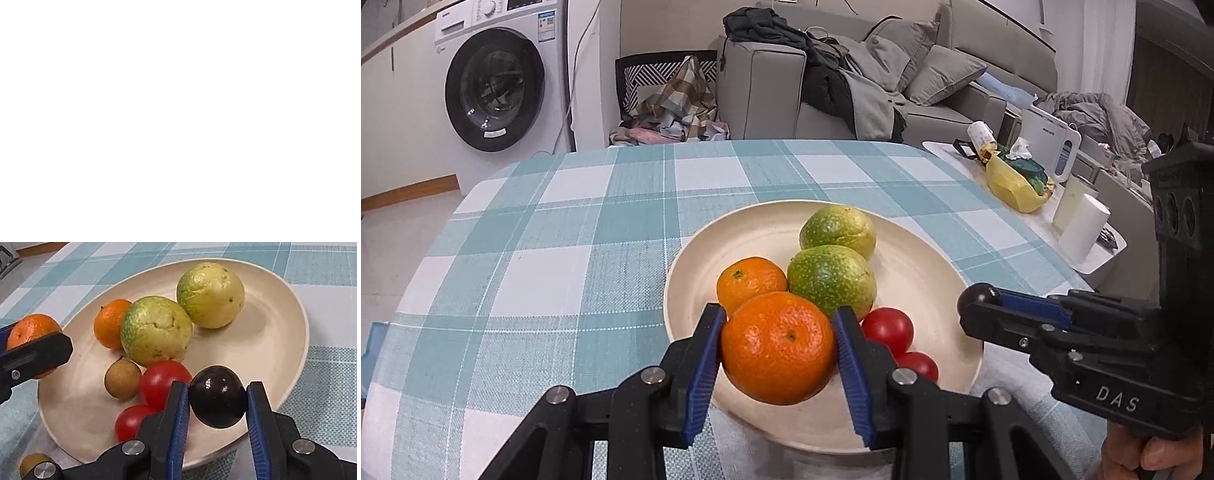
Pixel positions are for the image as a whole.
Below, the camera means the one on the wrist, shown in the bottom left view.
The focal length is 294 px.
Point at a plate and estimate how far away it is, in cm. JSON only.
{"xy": [279, 296], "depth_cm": 22.6}
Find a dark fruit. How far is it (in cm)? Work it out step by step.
Position in the image: (218, 403)
Edges: (201, 370), (233, 425)
Size in pixels = sqrt((233 - 201)^2 + (425 - 370)^2) = 64 px
Real size: about 2.8 cm
Depth = focal length * real size / size in pixels = 294 * 2.8 / 64 = 12.9 cm
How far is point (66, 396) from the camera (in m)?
0.20
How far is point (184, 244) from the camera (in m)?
0.39
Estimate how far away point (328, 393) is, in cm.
17.4
